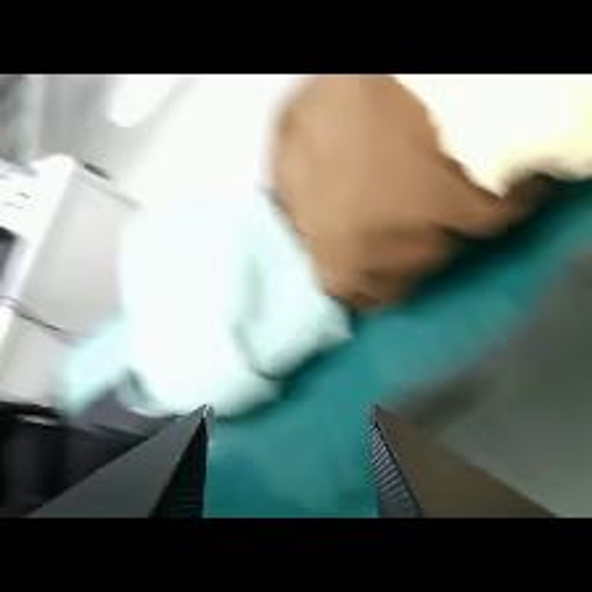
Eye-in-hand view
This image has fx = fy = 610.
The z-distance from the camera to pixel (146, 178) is 27.0 in.
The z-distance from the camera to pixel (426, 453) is 5.2 in.
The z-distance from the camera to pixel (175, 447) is 5.4 in.
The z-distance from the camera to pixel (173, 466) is 5.2 in.
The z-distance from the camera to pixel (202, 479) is 6.3 in.
